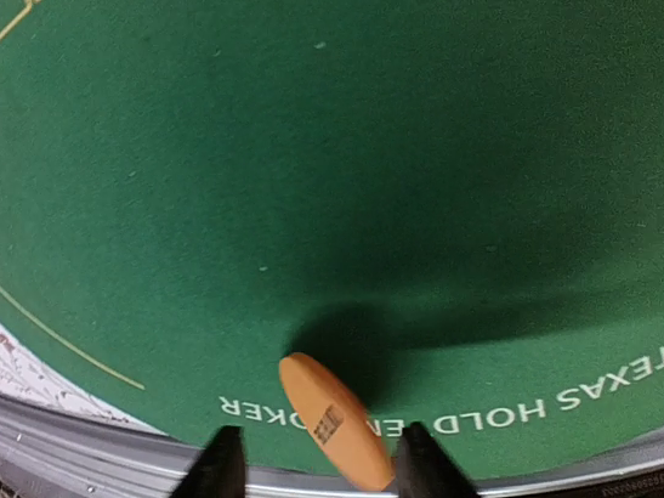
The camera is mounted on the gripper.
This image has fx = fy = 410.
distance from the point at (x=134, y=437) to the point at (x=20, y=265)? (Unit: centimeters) Around 13.4 centimeters, point to point.
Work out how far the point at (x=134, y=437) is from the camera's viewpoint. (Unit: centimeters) Somewhere near 21.4 centimeters.
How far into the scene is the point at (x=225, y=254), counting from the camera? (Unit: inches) Close to 4.3 inches.
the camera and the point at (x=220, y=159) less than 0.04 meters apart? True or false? False.
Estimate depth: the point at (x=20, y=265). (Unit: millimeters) It's 135 millimeters away.
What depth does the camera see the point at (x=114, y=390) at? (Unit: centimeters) Its depth is about 16.8 centimeters.
